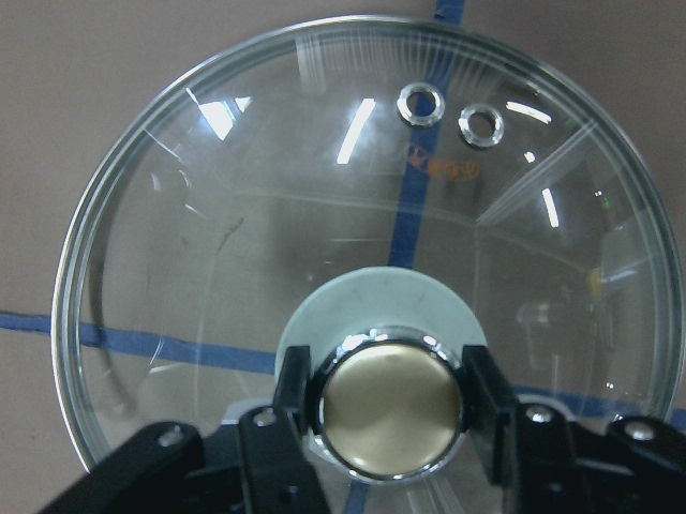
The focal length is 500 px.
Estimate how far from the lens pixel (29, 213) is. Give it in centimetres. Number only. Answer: 19.9
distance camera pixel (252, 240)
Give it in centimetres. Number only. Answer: 20.2
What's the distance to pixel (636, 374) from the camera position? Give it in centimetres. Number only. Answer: 21.7
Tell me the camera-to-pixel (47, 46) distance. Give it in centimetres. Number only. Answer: 18.5
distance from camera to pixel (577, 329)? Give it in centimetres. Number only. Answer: 21.2
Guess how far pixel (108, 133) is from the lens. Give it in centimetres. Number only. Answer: 19.2
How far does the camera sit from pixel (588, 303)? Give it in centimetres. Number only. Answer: 21.0
